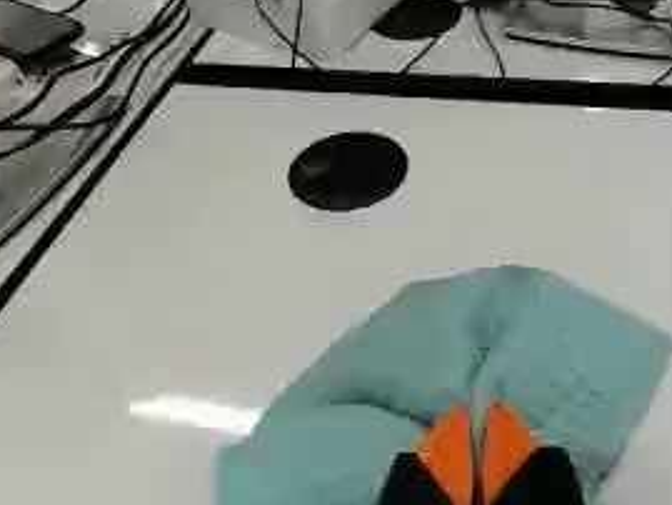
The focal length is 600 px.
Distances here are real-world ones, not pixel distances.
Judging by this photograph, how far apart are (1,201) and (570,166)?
0.448m

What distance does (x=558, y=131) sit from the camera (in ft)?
1.424

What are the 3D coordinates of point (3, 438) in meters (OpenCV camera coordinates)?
(-0.166, 0.097, 0.338)

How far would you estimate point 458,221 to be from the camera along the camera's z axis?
0.390 meters

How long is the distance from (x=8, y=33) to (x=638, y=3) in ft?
2.066

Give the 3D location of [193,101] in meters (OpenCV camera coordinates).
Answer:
(-0.109, -0.118, 0.537)

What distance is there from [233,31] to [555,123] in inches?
11.82

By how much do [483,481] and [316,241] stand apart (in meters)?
0.272

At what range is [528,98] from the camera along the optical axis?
18.82 inches

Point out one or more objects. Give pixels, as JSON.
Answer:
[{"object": "green towel", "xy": [563, 338]}]

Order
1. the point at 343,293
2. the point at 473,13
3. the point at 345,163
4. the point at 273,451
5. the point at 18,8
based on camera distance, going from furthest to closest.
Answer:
1. the point at 18,8
2. the point at 473,13
3. the point at 345,163
4. the point at 343,293
5. the point at 273,451

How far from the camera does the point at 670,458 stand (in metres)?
0.250

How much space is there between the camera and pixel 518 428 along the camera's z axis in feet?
0.521

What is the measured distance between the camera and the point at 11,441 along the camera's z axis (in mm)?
337

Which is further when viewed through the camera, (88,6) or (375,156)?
(88,6)

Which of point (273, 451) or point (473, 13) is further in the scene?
point (473, 13)

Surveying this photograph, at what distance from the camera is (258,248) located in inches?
15.96

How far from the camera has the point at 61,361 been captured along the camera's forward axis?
36.9cm
